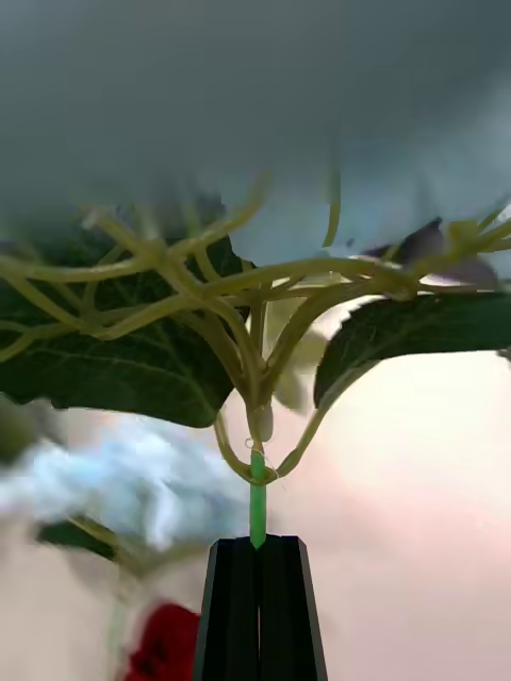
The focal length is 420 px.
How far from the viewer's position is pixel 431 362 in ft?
1.009

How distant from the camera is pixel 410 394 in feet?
0.996

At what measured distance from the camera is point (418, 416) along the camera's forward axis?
0.976ft

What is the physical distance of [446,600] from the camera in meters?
0.258

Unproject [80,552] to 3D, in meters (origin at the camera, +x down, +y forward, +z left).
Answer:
(0.164, 0.322, 0.132)

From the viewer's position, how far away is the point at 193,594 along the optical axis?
0.294m

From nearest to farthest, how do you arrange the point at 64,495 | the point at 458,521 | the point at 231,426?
the point at 64,495
the point at 458,521
the point at 231,426

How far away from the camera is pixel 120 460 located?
241 mm

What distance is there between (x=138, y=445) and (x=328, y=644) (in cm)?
17.8

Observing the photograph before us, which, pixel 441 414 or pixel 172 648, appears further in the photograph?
pixel 441 414

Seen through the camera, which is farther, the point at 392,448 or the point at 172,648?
the point at 392,448

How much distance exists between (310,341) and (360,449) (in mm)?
88

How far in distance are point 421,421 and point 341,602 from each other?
5.20 inches

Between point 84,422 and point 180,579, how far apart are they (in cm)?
15.0

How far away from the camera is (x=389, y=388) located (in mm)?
308

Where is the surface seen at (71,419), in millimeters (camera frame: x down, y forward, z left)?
(68, 364, 156)

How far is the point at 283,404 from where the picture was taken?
0.322 metres
